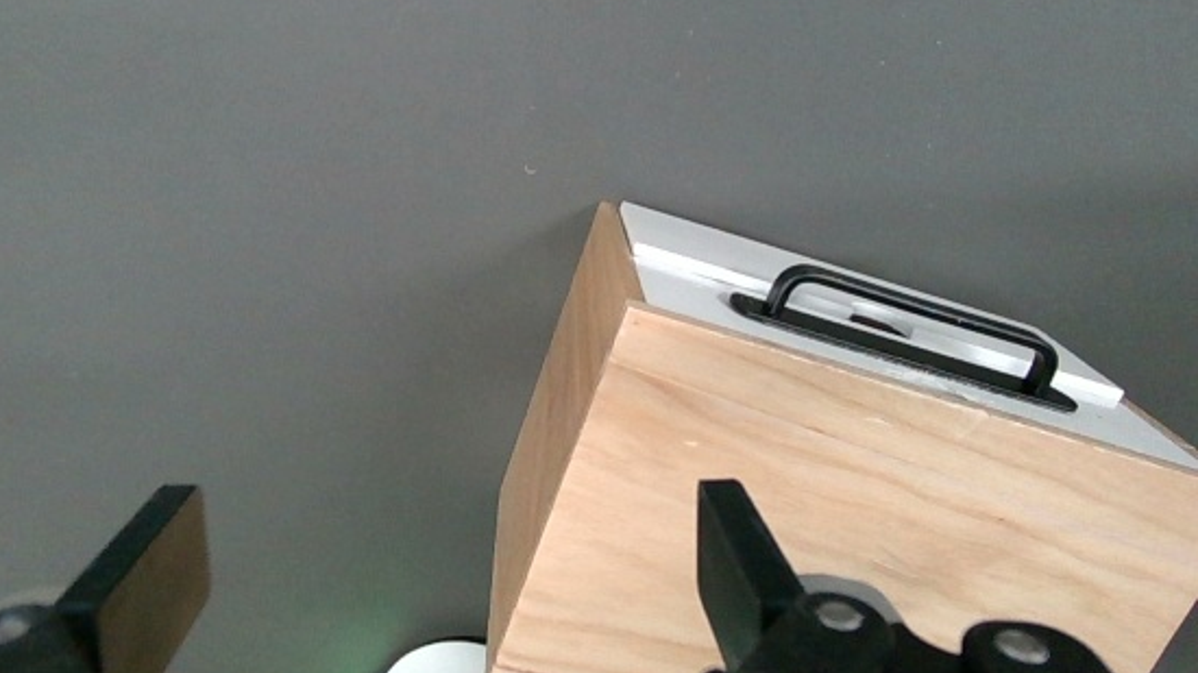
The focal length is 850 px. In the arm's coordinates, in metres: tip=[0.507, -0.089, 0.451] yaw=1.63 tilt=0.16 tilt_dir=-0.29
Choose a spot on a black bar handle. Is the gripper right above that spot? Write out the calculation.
Black bar handle: pixel (1035, 382)
Spot straight below the gripper: (527, 153)
Offset right in the picture: about 0.288 m
Offset up in the picture: about -0.108 m
Picture right, in the arm's axes = (cos(yaw), sin(yaw)) = (cos(1.63), sin(1.63)) = (-0.059, 0.998)
Picture up, in the arm's axes = (-sin(yaw), cos(yaw)) = (-0.998, -0.059)
Move = offset right * picture right + offset up * picture up = 0.288 * (-0.059, 0.998) + (-0.108) * (-0.998, -0.059) = (0.091, 0.294) m
Target = tip + move = (0.507, -0.089) + (0.091, 0.294) = (0.598, 0.205) m
Length of the move = sqrt(0.091^2 + 0.294^2) = 0.308 m
Lined up (within 0.02 m)? 0.308 >= 0.02, so no
